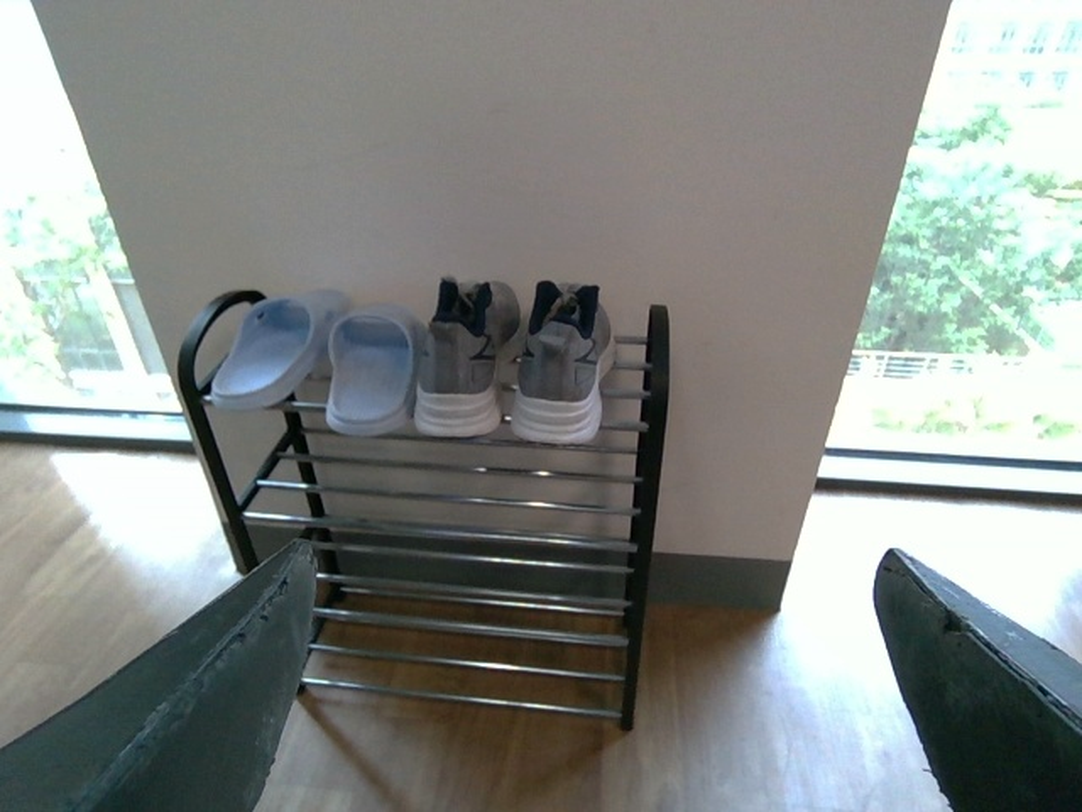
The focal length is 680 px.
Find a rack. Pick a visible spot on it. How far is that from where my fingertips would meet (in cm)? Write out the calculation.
Where the fingertips would meet: pixel (594, 565), depth ≈ 10.0 cm
Rack: pixel (464, 626), depth ≈ 100.9 cm
Ahead = object depth − fingertip depth = 100.9 − 10.0 = 90.9 cm
Right of the fingertips ≈ -12.4 cm
Down from the fingertips ≈ 29.6 cm
Straight-line distance = √(ahead² + right² + down²) = √(90.9² + (-12.4)² + 29.6²) = 96.4 cm
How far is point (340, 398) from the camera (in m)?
0.652
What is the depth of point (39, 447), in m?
1.483
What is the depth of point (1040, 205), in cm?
100.8
